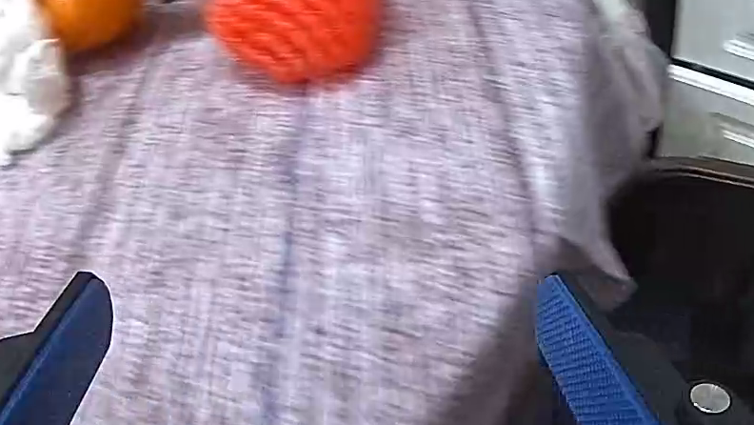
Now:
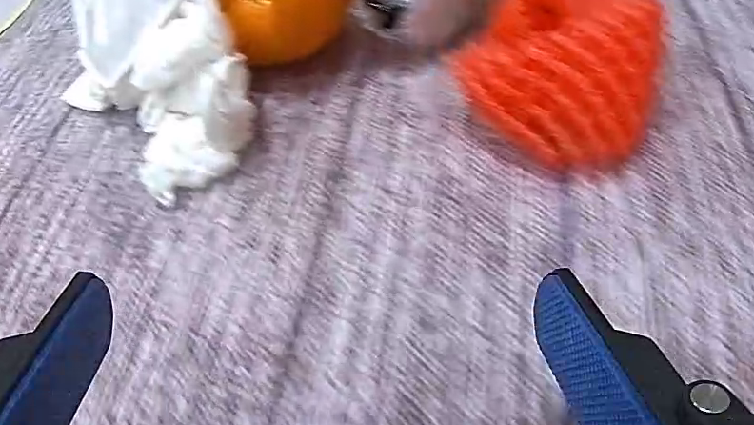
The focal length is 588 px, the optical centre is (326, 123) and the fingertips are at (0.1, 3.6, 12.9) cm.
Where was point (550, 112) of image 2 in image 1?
[274, 36]
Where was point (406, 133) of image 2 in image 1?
[185, 82]
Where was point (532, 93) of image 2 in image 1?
[257, 23]
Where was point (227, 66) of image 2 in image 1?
[40, 47]
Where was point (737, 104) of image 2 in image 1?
[478, 14]
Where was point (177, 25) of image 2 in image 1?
[1, 21]
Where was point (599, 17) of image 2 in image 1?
out of view
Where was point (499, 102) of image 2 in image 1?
[235, 36]
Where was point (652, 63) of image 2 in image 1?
out of view
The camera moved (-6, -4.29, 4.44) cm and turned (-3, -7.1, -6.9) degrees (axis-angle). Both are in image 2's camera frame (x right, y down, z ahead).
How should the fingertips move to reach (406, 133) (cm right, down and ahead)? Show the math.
In image 1: (185, 82)
Lens distortion: small
Without the rotation = (185, 82) rotated by (3, 7.1, 6.9) degrees = (267, 40)
Parallax in x = 267 - 406 = -139 px
Pixels from centre = 267 - 326 = -59 px
Depth = (focal length · move right - pixels from centre · move ahead) / parallax = (588 · (-6) - (-59) · 4.44) / (-139) = (-3528 - (-261.96)) / (-139) = -3266.04 / (-139) = 23.5 cm
Right of the camera = (x - centre x) · depth / focal length = (406 - 326) · 23.5 / 588 = 3.2 cm
Down from the camera = (y - centre y) · depth / focal length = (133 - 123) · 23.5 / 588 = 0.4 cm
From the fingertips = (right, down, depth) - fingertips = (3.2, 0.4, 23.5) - (0.1, 3.6, 12.9) = (3.1, -3.2, 10.6) cm
Between the fingers? no
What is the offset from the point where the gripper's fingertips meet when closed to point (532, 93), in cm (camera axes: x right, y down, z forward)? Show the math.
In image 1: (257, 23)
Lens distortion: small
Without the rotation = (257, 23) rotated by (3, 7.1, 6.9) degrees = (344, -12)
Parallax in x = 344 - 532 = -188 px
Pixels from centre = 344 - 326 = 18 px
Depth = (focal length · move right - pixels from centre · move ahead) / parallax = (588 · (-6) - 18 · 4.44) / (-188) = (-3528 - 79.92) / (-188) = -3607.92 / (-188) = 19.2 cm
Right of the camera ≈ 7.0 cm
Down from the camera ≈ -1.0 cm
From the fingertips = (right, down, depth) - fingertips = (7.0, -1.0, 19.2) - (0.1, 3.6, 12.9) = (6.9, -4.6, 6.3) cm
Between the fingers? no
